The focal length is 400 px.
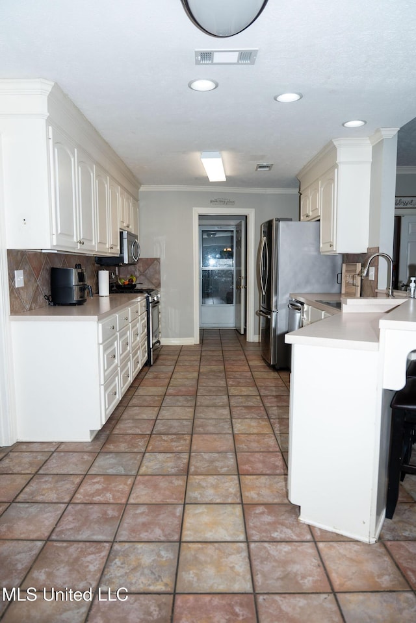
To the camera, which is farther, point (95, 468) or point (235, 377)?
point (235, 377)

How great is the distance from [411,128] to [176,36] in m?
2.50

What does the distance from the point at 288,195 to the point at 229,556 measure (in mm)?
5224

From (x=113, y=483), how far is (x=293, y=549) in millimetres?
993

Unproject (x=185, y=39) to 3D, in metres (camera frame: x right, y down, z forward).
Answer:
(-0.11, -1.37, 2.04)

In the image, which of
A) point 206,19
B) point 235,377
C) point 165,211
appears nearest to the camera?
point 206,19

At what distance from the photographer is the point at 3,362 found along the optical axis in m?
2.55

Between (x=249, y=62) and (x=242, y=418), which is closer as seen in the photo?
(x=249, y=62)

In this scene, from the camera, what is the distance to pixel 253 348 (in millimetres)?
5672

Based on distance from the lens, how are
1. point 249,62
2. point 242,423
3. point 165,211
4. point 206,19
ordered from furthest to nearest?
point 165,211, point 242,423, point 249,62, point 206,19

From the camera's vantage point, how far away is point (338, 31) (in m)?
1.98

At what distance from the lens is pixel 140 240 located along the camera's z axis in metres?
5.81

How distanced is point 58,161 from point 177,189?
3.21 meters

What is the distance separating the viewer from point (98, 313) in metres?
2.68

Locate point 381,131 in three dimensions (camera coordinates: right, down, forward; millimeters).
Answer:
(1421, -1475, 3309)

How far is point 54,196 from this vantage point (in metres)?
2.58

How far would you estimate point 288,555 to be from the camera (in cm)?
161

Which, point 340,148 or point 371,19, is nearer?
point 371,19

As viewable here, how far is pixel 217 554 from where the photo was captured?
5.30ft

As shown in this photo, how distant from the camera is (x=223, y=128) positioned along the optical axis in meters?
3.36

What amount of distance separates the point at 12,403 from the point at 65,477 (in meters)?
0.71

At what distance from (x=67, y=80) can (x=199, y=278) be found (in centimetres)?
494

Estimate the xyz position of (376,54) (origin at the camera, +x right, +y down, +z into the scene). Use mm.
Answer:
(908, -1387, 2178)
